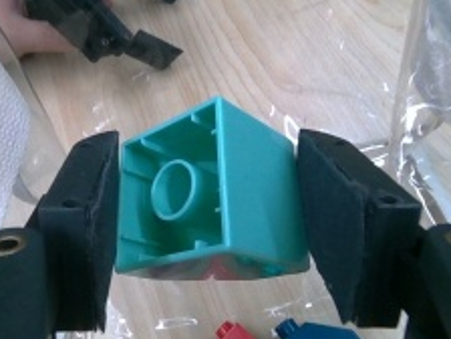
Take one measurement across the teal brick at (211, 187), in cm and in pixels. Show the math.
Physical size: about 3.8 cm
Opposite edges: (211, 99), (211, 271)
Apparent size = 271 - 99 = 172 px
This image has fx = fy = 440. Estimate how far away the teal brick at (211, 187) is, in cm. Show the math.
Depth = focal length * physical size / apparent size = 440 * 3.8 / 172 = 9.7 cm
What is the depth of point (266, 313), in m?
0.251
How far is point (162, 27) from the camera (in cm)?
37.3
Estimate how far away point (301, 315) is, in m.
0.248
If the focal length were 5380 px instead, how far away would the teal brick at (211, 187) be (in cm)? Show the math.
Depth = focal length * physical size / apparent size = 5380 * 3.8 / 172 = 118.9 cm
